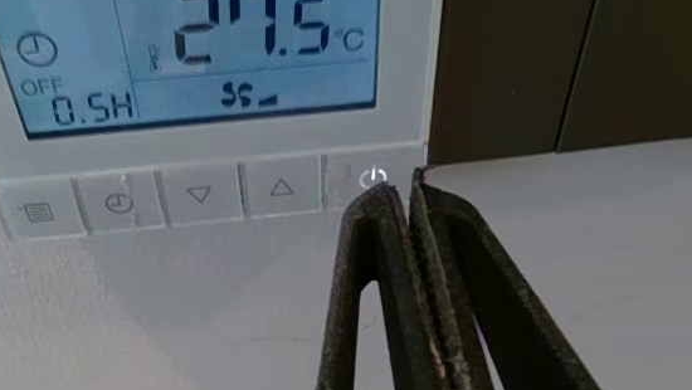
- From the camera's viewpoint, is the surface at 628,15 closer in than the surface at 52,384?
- yes
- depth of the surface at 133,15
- 137 millimetres
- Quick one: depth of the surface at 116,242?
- 191 millimetres
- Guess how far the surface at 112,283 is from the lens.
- 199 millimetres
